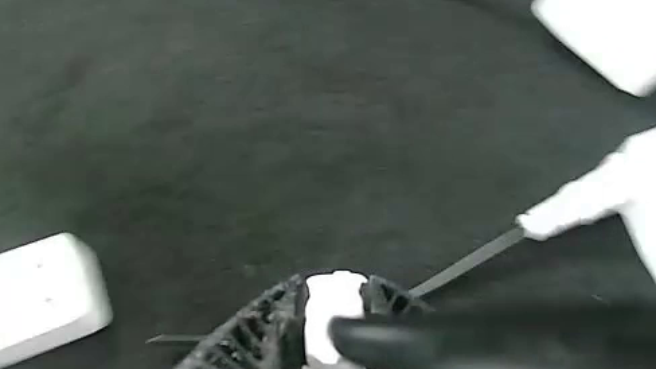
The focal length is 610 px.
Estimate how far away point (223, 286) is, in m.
0.205
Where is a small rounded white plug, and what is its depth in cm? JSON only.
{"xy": [320, 314], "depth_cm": 12.1}
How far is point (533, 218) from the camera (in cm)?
20.0
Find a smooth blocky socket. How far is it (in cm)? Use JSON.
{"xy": [26, 305], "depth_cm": 18.3}
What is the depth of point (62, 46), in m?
0.239
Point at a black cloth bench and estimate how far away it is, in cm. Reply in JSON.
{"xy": [157, 104], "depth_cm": 23.0}
